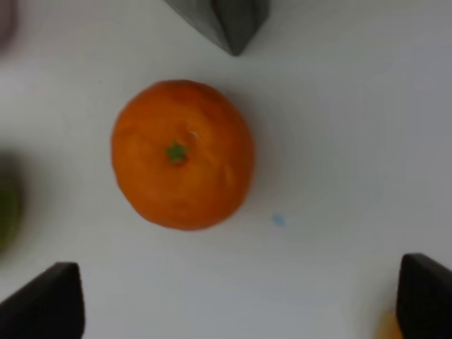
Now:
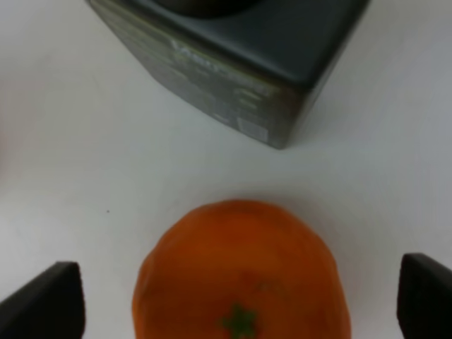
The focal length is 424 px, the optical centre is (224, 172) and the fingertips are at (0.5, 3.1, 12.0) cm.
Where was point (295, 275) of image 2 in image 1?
[214, 130]
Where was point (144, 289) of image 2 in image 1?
[118, 128]
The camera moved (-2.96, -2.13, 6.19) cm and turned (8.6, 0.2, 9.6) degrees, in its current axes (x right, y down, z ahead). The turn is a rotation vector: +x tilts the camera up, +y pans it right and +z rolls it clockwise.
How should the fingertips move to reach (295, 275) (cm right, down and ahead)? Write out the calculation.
Match in image 1: (214, 130)
Lens distortion: small
With the camera's turn undone = (214, 130) rotated by (-8.6, -0.2, -9.6) degrees = (211, 196)
Shift in x = 211 - 295 = -84 px
Pixels from centre = 211 - 224 = -13 px
Depth = (focal length × move right - pixels from centre × move ahead) / shift = (424 × (-2.96) - (-13) × 6.19) / (-84) = (-1255.04 - (-80.47)) / (-84) = -1174.57 / (-84) = 14.0 cm
Right of the camera = (x - centre x) × depth / focal length = (295 - 224) × 14.0 / 424 = 2.3 cm
Down from the camera = (y - centre y) × depth / focal length = (275 - 172) × 14.0 / 424 = 3.4 cm
From the fingertips = (right, down, depth) - fingertips = (2.3, 3.4, 14.0) - (0.5, 3.1, 12.0) = (1.8, 0.3, 2.0) cm
Between the fingers? no
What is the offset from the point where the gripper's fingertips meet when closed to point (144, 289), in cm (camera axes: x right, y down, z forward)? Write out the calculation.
Match in image 1: (118, 128)
Lens distortion: small
With the camera's turn undone = (118, 128) rotated by (-8.6, -0.2, -9.6) degrees = (116, 210)
Shift in y = 210 - 289 = -79 px
Pixels from centre = 210 - 172 = 38 px
Depth = (focal length × move down - pixels from centre × move ahead) / shift = (424 × (-2.13) - 38 × 6.19) / (-79) = (-903.12 - 235.22) / (-79) = -1138.34 / (-79) = 14.4 cm
Right of the camera = (x - centre x) × depth / focal length = (144 - 224) × 14.4 / 424 = -2.7 cm
Down from the camera = (y - centre y) × depth / focal length = (289 - 172) × 14.4 / 424 = 4.0 cm
From the fingertips = (right, down, depth) - fingertips = (-2.7, 4.0, 14.4) - (0.5, 3.1, 12.0) = (-3.2, 0.9, 2.4) cm
Between the fingers? no
